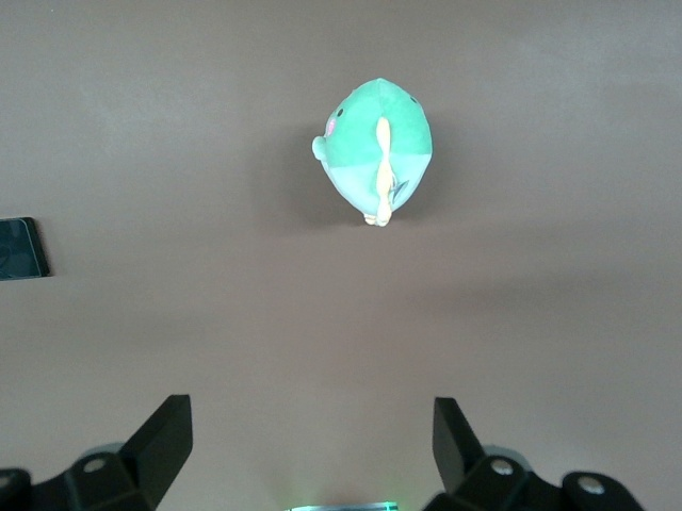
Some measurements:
How wide is the green plush toy where the fingers would close on it?
Answer:
I'd estimate 4.3 in.
Range to the green plush toy?
Answer:
14.4 in, roughly.
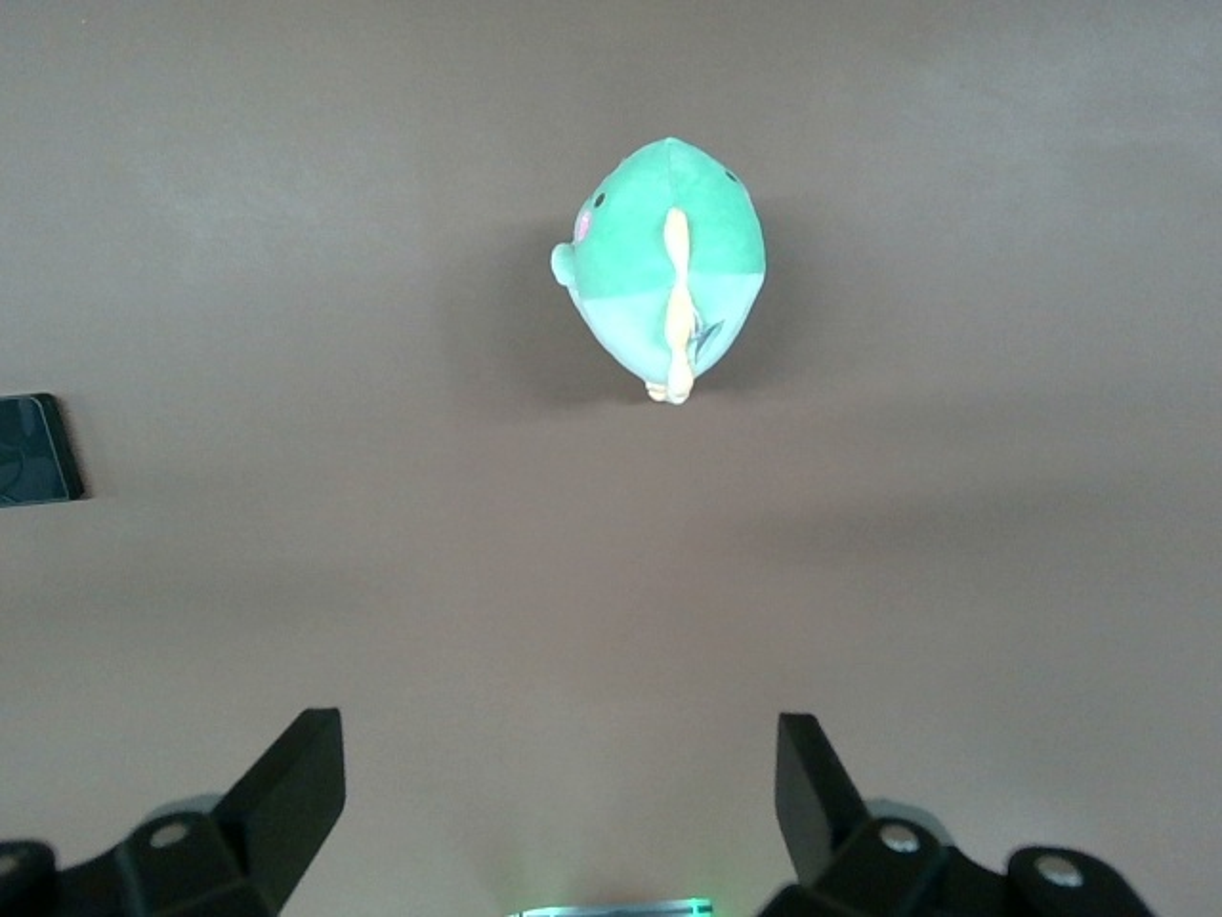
Range to the green plush toy?
Answer:
14.4 in, roughly.
